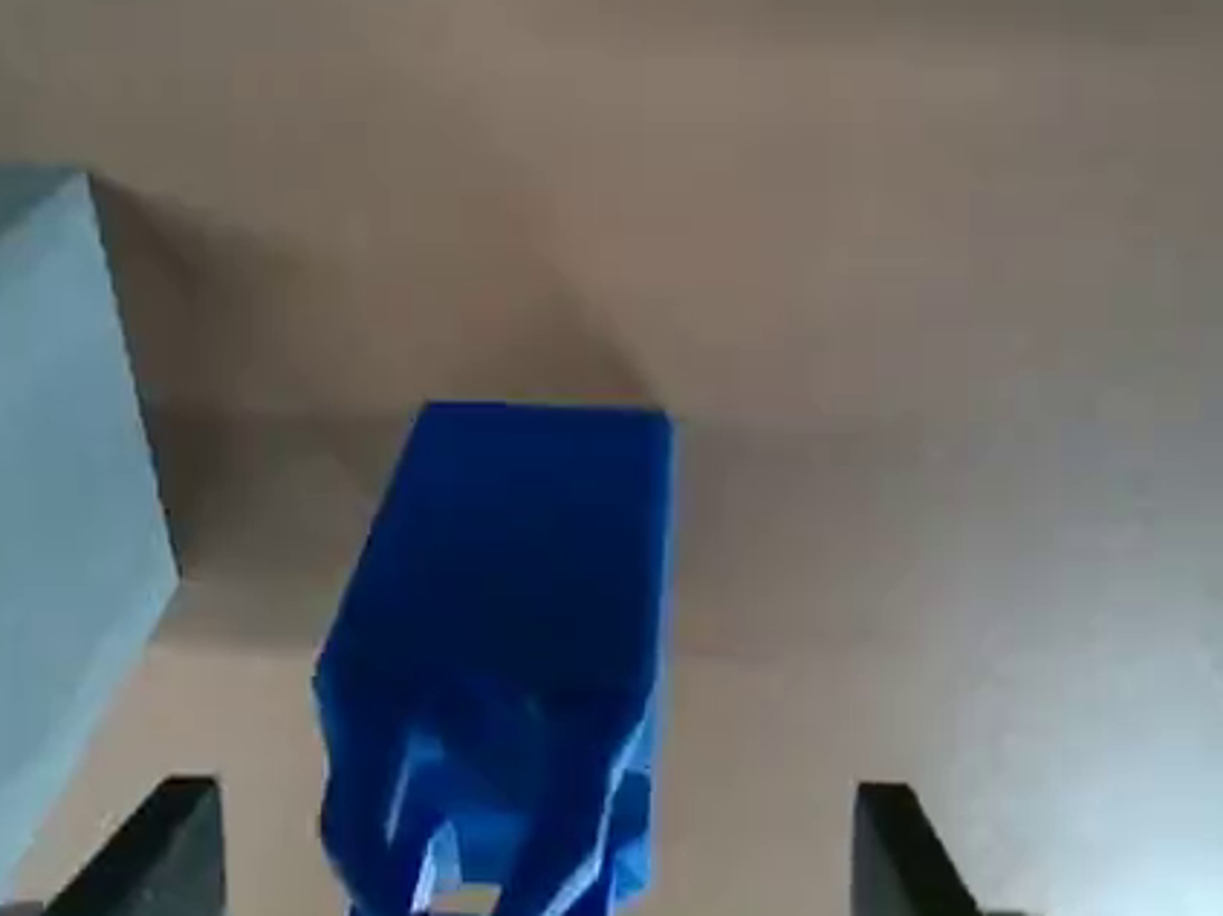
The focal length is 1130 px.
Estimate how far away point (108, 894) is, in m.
0.11
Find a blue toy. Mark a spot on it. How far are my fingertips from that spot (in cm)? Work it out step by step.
Where the fingertips would meet: pixel (544, 801), depth ≈ 15.6 cm
Blue toy: pixel (492, 660), depth ≈ 14.6 cm
Forward = object depth − fingertip depth = 14.6 − 15.6 = -1.0 cm
Right of the fingertips ≈ -0.6 cm
Down from the fingertips ≈ -2.2 cm
Total distance = √(forward² + right² + down²) = √((-1.0)² + (-0.6)² + (-2.2)²) = 2.5 cm
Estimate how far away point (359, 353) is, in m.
0.20
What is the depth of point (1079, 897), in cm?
26.5
